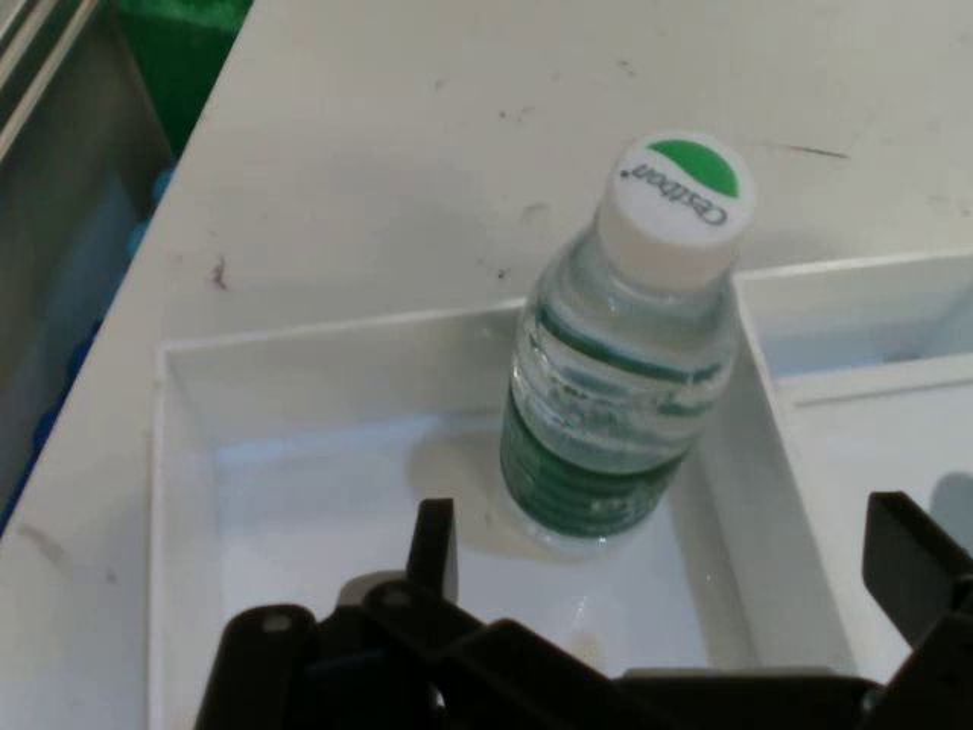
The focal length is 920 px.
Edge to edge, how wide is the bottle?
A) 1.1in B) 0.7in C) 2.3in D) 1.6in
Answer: C
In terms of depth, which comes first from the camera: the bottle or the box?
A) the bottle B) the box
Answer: A
